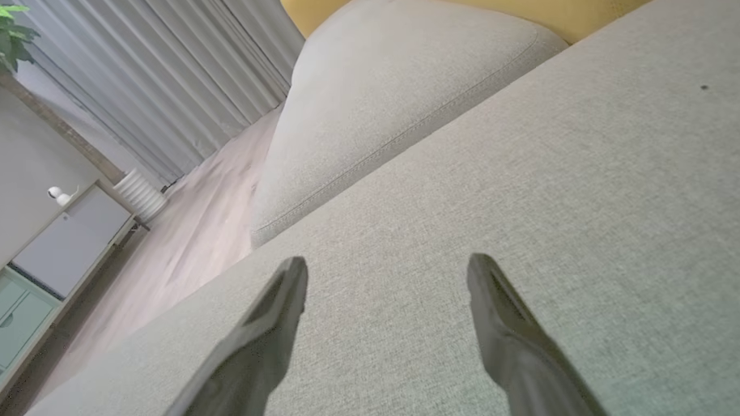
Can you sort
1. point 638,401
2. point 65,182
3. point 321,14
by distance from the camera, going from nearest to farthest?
point 638,401 < point 321,14 < point 65,182

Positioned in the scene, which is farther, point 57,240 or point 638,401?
point 57,240

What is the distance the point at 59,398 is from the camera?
1.522 feet

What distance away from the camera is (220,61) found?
3537 millimetres

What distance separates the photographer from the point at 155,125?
146.41 inches

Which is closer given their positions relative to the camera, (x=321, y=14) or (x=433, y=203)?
(x=433, y=203)

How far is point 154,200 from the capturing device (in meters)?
3.242

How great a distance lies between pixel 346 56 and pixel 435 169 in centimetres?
81.1

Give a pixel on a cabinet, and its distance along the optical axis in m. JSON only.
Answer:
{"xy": [8, 300], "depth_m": 1.898}

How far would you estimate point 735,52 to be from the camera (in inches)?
8.88

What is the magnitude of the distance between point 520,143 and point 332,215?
17.9cm

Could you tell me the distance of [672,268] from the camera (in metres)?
0.154

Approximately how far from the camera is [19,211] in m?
2.525

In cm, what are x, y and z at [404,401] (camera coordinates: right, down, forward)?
(1.6, 8.9, 17.8)

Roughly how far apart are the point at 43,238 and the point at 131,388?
2.467m

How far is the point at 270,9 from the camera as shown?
339.7 cm

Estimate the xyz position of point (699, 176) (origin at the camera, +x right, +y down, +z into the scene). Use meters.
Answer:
(0.152, -0.015, 0.178)

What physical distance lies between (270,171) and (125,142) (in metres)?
3.710
